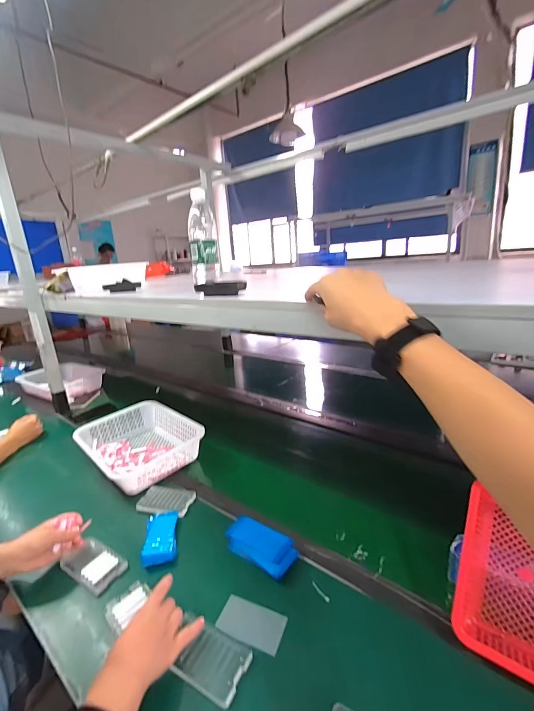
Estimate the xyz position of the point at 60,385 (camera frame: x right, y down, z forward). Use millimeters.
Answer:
(-718, 101, 1153)

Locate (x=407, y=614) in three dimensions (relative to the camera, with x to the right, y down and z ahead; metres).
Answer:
(0.207, 0.380, 0.504)

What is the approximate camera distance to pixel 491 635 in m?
0.478

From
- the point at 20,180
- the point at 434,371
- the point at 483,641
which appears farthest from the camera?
the point at 20,180

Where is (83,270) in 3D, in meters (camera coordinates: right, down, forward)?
(-0.661, -0.313, 1.190)

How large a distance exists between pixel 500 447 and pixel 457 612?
0.370m

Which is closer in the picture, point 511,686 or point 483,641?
point 511,686

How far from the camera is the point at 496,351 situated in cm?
144.2

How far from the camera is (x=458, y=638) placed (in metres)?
0.456

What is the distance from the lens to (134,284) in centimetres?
93.2

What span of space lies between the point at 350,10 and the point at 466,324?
1.192 m

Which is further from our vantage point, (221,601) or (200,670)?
(221,601)

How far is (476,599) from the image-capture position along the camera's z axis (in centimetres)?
50.1

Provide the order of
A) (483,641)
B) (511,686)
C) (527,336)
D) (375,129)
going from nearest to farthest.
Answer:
(511,686)
(483,641)
(527,336)
(375,129)

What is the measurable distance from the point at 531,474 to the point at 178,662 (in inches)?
19.92

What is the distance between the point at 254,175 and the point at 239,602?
1.641 m

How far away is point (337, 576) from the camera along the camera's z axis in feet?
1.859

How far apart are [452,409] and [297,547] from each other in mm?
468

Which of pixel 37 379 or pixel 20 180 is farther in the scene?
pixel 20 180

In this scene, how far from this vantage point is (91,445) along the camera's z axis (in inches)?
36.62

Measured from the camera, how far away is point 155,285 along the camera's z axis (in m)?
1.389

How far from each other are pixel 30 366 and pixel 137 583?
1483mm

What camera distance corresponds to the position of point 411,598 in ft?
1.733
